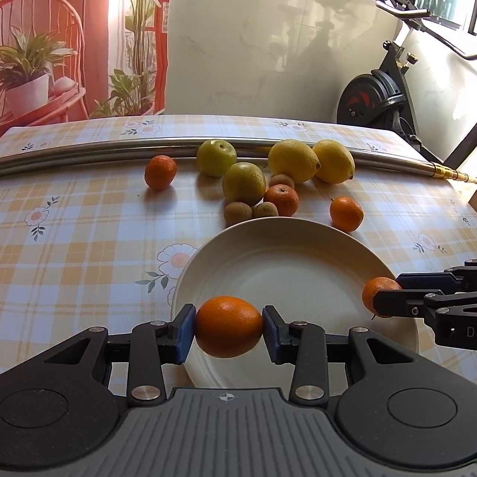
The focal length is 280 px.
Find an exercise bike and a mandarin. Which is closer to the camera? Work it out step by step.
Exercise bike: at (381, 94), depth ≈ 99.3 cm
Mandarin: at (228, 325), depth ≈ 12.6 cm
Comparison: 12.6 < 99.3
Closer to the camera: mandarin
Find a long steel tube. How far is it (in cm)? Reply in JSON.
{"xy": [84, 158], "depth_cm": 31.7}
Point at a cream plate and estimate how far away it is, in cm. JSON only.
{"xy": [288, 261], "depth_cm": 25.1}
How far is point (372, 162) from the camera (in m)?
0.394
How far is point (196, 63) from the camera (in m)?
1.147
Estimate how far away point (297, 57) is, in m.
1.207
